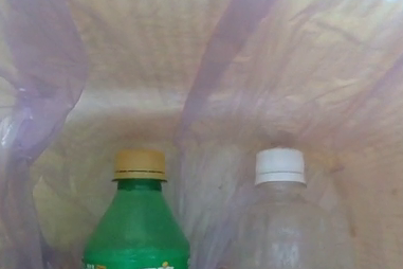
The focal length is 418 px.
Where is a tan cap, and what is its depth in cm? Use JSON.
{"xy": [140, 163], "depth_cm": 23.1}
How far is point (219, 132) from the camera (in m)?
0.239
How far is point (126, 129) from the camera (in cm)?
21.5
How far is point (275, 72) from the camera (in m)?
0.154
